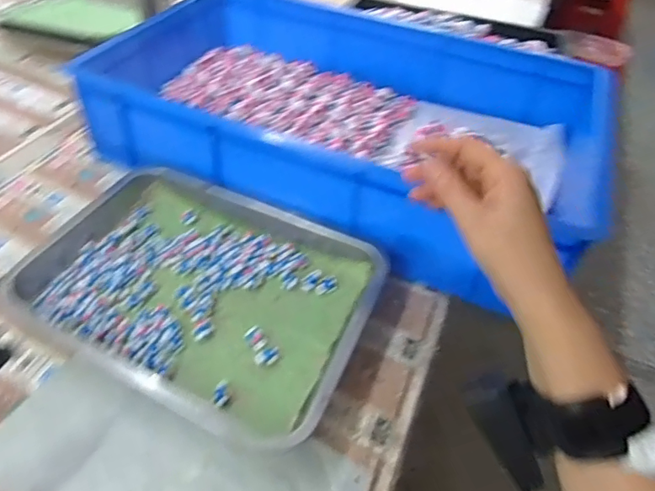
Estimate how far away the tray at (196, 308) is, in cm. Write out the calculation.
Endpoints: (12, 269), (324, 416)
Physical size ≈ 37.8 cm
Size in the image = √((324 - 12)² + (416 - 269)²) = 345 px
Focal length ≈ 510 px
Distance = focal length · physical size / size in the image = 510 · 37.8 / 345 = 55.9 cm
